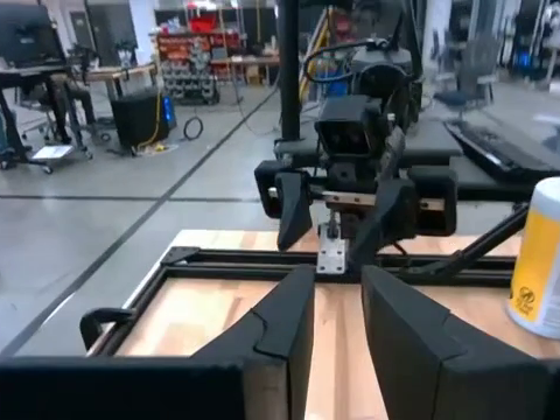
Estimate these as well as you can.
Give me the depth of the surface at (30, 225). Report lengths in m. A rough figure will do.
approximately 2.83 m
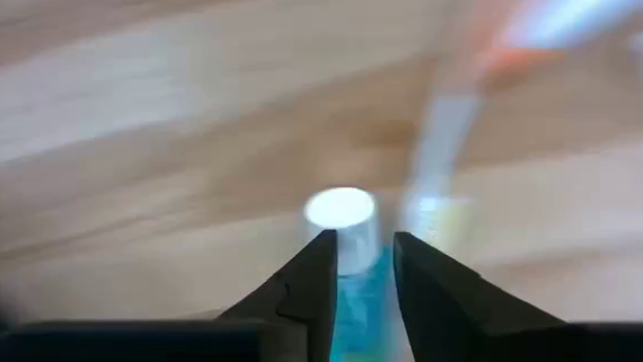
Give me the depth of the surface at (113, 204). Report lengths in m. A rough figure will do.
approximately 0.14 m
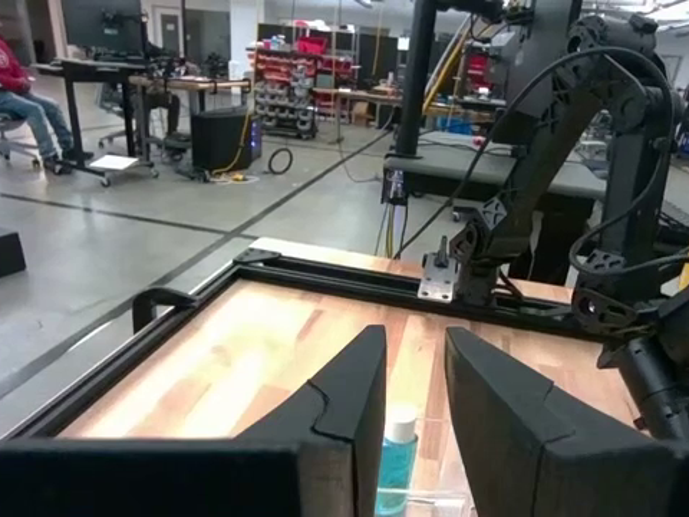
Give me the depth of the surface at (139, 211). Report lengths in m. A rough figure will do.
approximately 3.43 m
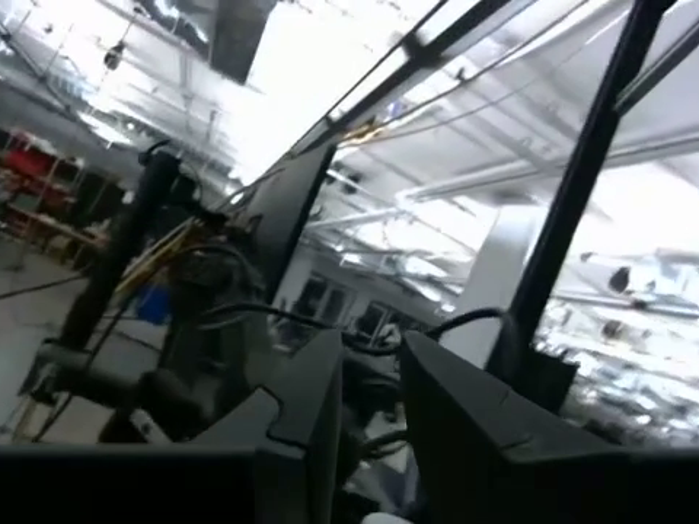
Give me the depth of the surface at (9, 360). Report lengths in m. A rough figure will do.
approximately 2.96 m
